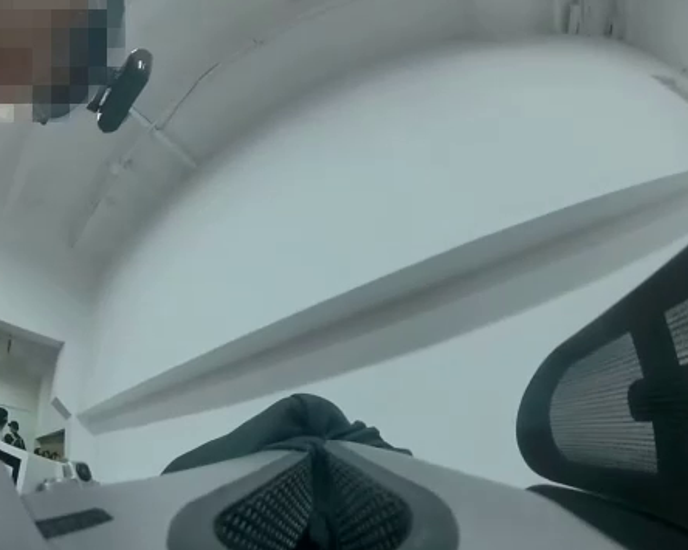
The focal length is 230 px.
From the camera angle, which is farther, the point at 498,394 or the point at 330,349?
the point at 330,349

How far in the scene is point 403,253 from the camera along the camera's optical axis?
21.30 inches

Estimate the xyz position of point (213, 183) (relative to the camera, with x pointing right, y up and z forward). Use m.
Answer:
(-0.714, 0.534, 1.185)

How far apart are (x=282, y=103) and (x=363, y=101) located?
729 mm

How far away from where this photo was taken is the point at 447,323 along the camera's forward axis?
57.0cm

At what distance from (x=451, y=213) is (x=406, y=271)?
187 millimetres

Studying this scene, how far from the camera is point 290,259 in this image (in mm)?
659

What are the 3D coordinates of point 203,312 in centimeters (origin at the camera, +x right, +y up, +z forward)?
(-46.8, -11.2, 69.6)

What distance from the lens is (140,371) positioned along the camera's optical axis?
2.293ft

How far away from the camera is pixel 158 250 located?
1096 millimetres

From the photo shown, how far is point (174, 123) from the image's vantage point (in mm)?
1301

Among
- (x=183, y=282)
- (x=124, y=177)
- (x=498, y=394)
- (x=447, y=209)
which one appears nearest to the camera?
(x=498, y=394)

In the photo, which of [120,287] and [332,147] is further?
[120,287]

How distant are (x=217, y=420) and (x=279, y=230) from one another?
0.68m

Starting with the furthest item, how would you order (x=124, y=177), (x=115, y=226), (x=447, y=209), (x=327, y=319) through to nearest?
(x=115, y=226) > (x=124, y=177) > (x=327, y=319) > (x=447, y=209)

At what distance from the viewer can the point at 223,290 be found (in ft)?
2.32

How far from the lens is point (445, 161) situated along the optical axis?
25.53 inches

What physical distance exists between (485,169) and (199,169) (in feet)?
5.54

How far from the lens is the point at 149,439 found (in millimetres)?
686

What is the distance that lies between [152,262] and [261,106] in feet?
4.05

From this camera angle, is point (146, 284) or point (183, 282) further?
point (146, 284)

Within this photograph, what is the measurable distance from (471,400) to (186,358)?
0.83 meters

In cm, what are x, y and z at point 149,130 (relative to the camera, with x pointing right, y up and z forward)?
(-133.9, 109.9, 127.2)
